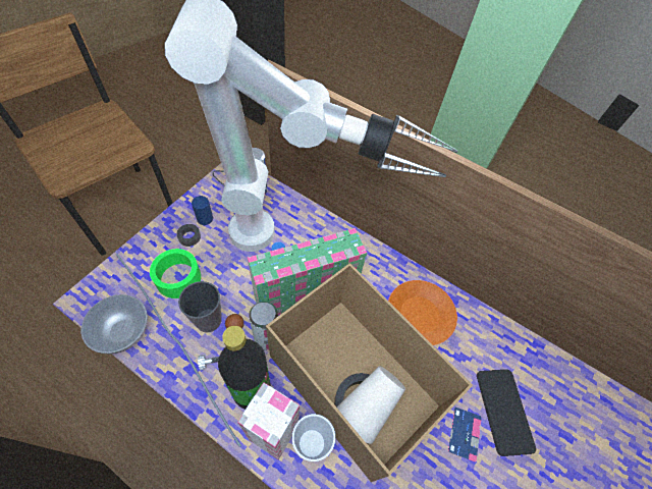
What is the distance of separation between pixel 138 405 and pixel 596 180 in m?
2.71

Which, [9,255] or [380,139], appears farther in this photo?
[9,255]

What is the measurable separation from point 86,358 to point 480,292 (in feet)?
5.15

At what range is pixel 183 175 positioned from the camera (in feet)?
7.48

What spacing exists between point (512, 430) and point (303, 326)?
0.46m

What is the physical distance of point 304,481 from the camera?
740mm

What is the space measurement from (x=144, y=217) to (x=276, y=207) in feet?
4.33

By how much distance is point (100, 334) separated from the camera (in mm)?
846

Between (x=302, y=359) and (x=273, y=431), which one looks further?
(x=302, y=359)

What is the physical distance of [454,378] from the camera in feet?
2.33

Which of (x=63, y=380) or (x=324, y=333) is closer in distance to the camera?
(x=324, y=333)

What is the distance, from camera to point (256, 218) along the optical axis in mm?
921

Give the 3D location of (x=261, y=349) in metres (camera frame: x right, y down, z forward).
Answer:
(-0.104, 0.170, 0.665)

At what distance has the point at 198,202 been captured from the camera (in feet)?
3.19

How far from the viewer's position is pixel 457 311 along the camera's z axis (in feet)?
3.09

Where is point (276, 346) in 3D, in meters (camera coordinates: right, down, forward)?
(-0.089, 0.184, 0.742)

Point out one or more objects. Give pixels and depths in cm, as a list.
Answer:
- plate [426, 309]: 93.5 cm
- cup [313, 437]: 77.6 cm
- can [260, 320]: 75.7 cm

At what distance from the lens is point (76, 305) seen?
888 mm
